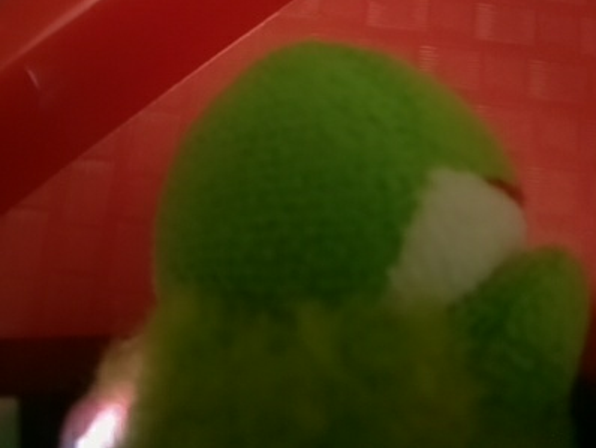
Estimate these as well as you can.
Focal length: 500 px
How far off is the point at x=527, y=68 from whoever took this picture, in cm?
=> 7.9cm
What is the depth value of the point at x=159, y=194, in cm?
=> 7.6cm
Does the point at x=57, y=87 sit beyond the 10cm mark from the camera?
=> nope
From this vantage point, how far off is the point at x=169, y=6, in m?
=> 0.070m
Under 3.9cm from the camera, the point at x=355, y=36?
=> nope
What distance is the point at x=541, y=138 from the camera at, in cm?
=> 7.8cm
